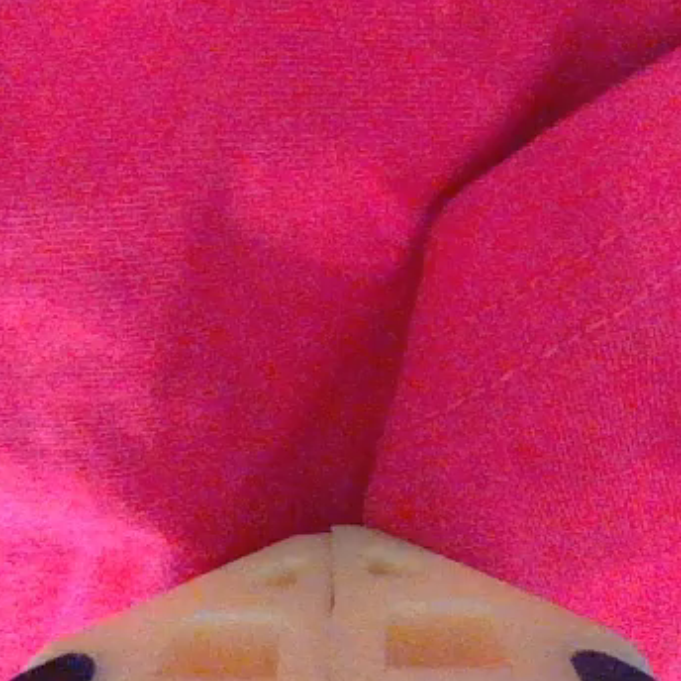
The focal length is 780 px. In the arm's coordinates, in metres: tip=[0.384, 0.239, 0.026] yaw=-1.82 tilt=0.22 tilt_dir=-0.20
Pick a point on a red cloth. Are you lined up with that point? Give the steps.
Red cloth: at (115, 268)
Going straight down, the gripper lands at: (332, 539)
Gap right in the picture ≈ -0.021 m
Gap up in the picture ≈ 0.039 m
Picture right, in the arm's axes = (cos(yaw), sin(yaw)) = (cos(-1.82), sin(-1.82)) = (-0.247, -0.969)
Picture up, in the arm's axes = (-sin(yaw), cos(yaw)) = (0.969, -0.247)
Move = gap right × picture right + gap up × picture up = -0.021 × (-0.247, -0.969) + 0.039 × (0.969, -0.247) = (0.043, 0.011) m
Goal = tip + move = (0.384, 0.239) + (0.043, 0.011) = (0.427, 0.250) m
Distance to move = √(0.043² + 0.011²) = 0.044 m
Lined up (within 0.02 m)? 0.044 ≥ 0.02, so no
